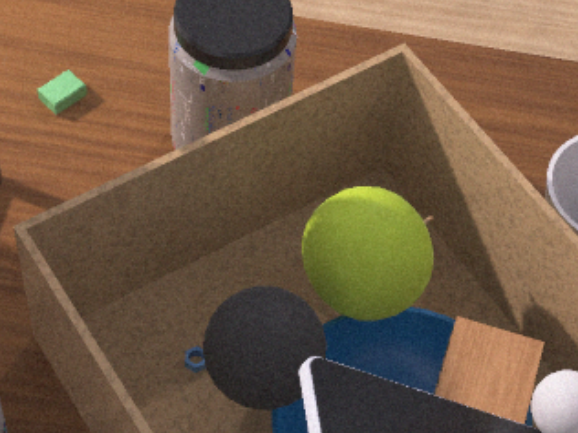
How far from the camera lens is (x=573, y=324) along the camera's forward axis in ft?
2.67

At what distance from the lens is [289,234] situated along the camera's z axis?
2.980ft

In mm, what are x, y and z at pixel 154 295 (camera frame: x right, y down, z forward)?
(-83, 49, 878)

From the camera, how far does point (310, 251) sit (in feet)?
2.59

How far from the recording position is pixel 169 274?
2.909 ft

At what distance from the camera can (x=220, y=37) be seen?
83.5 centimetres

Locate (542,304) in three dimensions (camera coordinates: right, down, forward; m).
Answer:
(0.147, 0.051, 0.835)

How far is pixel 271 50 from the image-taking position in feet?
2.75

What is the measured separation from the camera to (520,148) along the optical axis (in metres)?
0.96

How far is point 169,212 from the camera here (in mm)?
832
